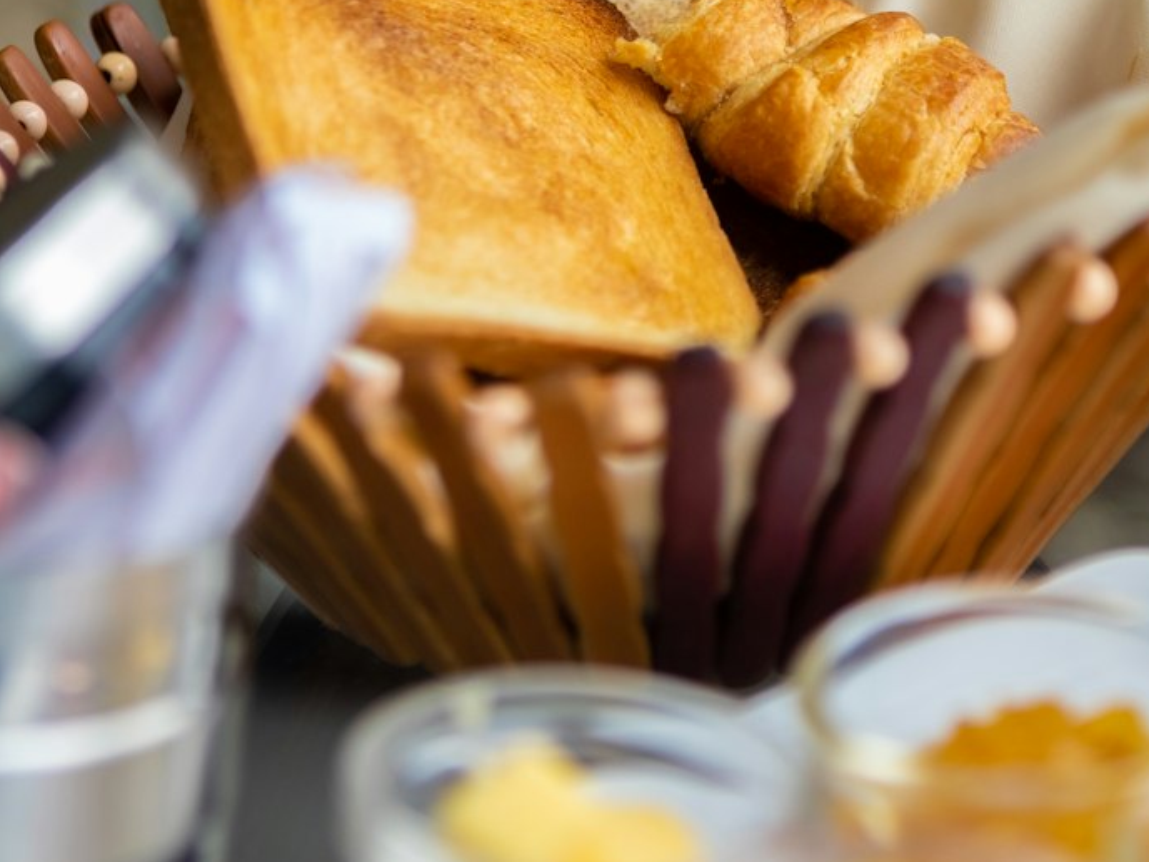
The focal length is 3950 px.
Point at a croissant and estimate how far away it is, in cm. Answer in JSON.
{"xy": [826, 99], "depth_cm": 83.7}
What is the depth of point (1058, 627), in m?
0.698
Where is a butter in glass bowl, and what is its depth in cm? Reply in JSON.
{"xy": [549, 822], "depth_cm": 63.7}
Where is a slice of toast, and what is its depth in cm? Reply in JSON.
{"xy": [459, 142], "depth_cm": 81.8}
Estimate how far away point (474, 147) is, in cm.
81.9
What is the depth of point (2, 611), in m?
0.627
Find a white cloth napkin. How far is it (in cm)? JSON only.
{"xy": [1019, 9], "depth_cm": 93.7}
